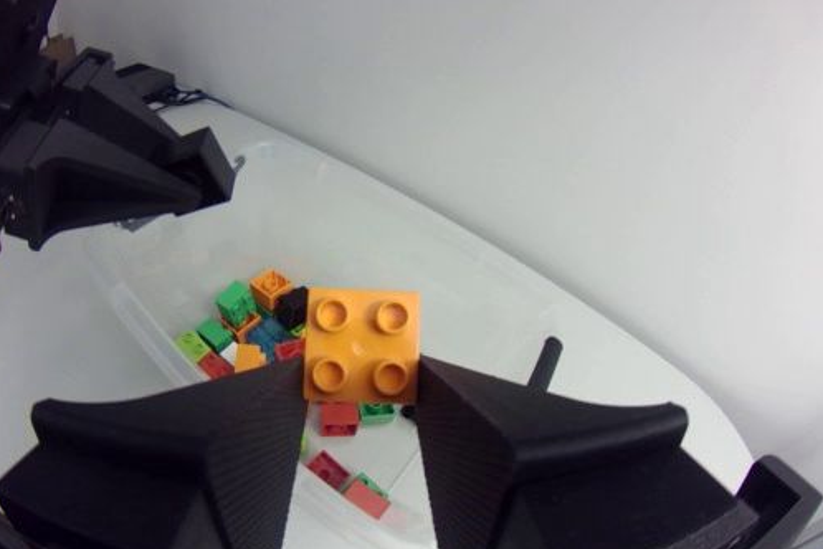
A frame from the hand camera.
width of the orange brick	2.9 cm
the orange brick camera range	9.3 cm
